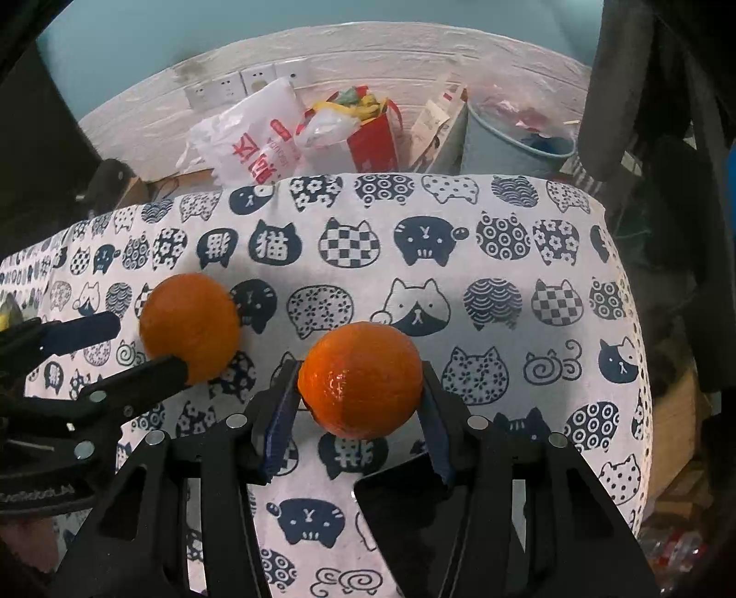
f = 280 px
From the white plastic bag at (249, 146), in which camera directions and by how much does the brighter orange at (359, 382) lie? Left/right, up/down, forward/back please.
right: 9.1in / down: 14.0in / back: 17.0in

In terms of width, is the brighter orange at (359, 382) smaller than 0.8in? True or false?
false

